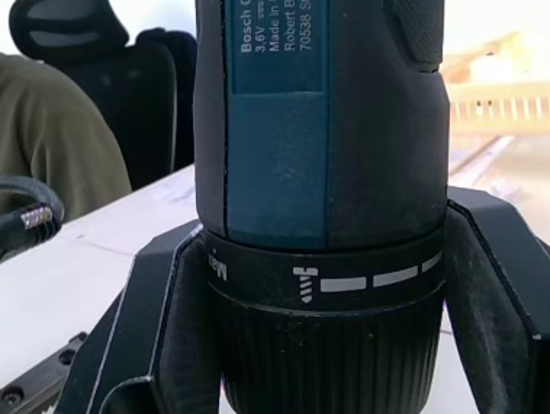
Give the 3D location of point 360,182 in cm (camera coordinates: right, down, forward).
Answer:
(1.1, -0.3, 7.2)

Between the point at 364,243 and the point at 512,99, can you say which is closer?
the point at 364,243

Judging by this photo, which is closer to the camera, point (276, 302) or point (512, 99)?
point (276, 302)

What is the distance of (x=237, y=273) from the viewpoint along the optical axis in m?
0.08

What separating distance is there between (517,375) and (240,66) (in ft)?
0.16

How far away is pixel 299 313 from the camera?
76 millimetres

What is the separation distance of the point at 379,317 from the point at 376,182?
0.02 m

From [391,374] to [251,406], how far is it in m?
0.02

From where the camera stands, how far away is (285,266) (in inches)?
2.93

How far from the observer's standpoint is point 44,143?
939 mm

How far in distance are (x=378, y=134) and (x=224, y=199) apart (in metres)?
0.02

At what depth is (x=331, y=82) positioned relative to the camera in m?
0.07

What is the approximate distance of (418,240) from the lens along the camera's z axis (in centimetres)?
7.7

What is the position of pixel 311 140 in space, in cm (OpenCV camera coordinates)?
(0.5, -0.8, 7.0)

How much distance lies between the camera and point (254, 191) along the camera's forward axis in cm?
7.4

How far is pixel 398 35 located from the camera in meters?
0.07

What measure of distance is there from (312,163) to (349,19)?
18 mm

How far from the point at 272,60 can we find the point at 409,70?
0.058 feet

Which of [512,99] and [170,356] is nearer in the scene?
[170,356]

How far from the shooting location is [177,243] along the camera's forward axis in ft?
0.27

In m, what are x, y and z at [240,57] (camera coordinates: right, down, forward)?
(-0.004, -0.019, 0.071)
